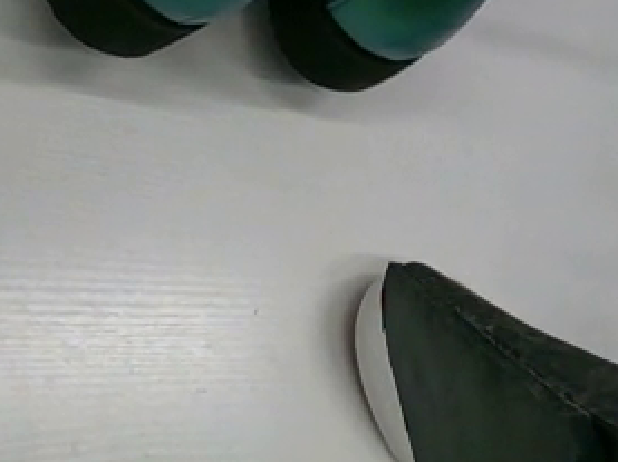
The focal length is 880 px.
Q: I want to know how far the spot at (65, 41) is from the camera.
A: ~378 mm
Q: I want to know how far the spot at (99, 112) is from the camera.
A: ~382 mm
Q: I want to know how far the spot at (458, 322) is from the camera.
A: ~118 mm
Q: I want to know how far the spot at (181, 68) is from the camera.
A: ~413 mm
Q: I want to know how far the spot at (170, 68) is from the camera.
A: ~409 mm
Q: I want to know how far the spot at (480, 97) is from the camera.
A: ~536 mm
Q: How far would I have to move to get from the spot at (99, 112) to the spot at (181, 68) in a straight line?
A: ~52 mm
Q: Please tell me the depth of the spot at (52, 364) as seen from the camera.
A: ~349 mm
